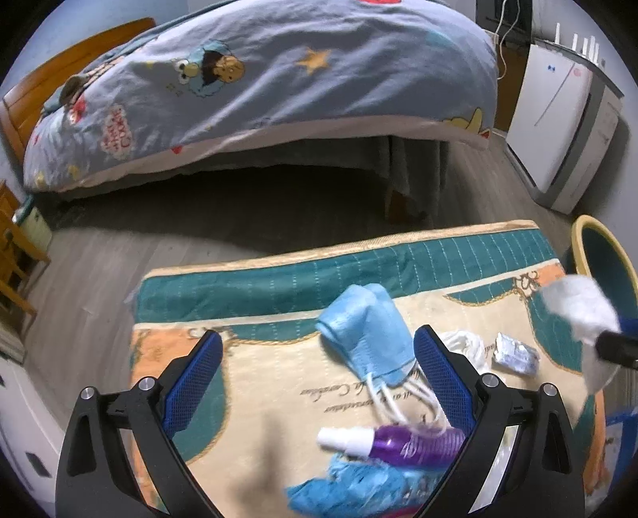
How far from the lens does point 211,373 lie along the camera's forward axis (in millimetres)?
92

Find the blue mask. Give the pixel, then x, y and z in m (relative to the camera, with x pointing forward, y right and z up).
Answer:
(367, 331), at (0.167, 0.034, -0.048)

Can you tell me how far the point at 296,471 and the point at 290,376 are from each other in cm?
7.8

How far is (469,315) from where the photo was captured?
0.624 ft

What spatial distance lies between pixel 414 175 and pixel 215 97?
38.9 centimetres

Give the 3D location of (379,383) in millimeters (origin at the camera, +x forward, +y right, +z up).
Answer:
(164, 45, -89)

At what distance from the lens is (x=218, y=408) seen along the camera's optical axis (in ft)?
0.524

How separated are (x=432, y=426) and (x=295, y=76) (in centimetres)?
44.2

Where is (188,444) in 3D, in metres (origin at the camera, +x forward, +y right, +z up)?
(0.139, -0.107, -0.148)

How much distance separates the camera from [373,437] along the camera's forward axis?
12.8cm

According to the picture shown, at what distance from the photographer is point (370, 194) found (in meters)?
0.611

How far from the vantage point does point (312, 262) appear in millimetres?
223

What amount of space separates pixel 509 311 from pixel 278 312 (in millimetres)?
223

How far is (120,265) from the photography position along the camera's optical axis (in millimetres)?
538

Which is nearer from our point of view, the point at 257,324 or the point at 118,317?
the point at 257,324

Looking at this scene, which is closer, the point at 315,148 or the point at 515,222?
the point at 515,222

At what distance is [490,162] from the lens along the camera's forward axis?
28.40 inches

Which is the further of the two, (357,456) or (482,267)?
(482,267)
